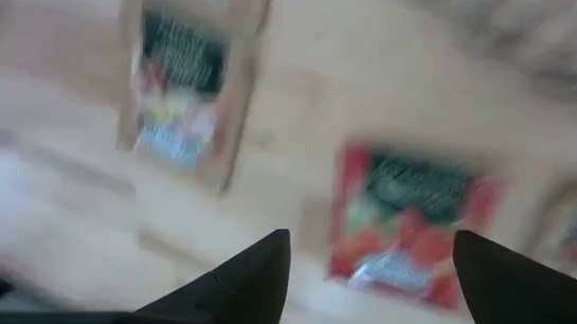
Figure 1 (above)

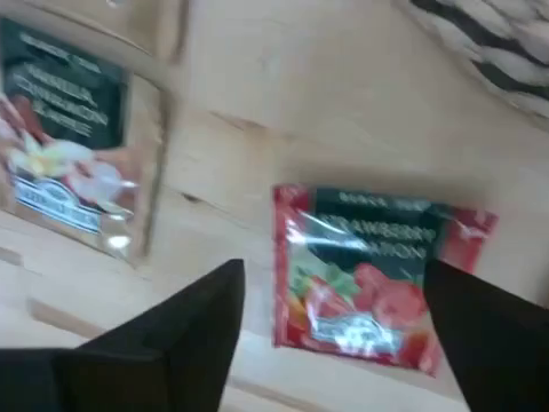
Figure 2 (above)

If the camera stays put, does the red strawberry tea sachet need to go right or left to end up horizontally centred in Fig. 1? left
